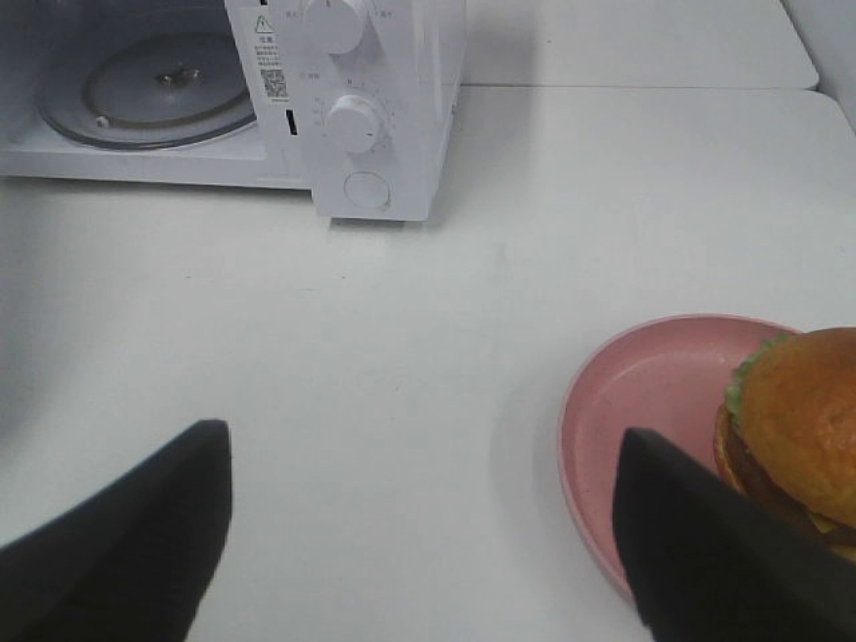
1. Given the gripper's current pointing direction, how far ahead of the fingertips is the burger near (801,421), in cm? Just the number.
15.3
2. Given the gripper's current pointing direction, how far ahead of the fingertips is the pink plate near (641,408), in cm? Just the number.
25.2
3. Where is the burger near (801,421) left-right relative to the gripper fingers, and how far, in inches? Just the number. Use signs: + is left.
-6.6
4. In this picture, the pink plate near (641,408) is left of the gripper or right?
right
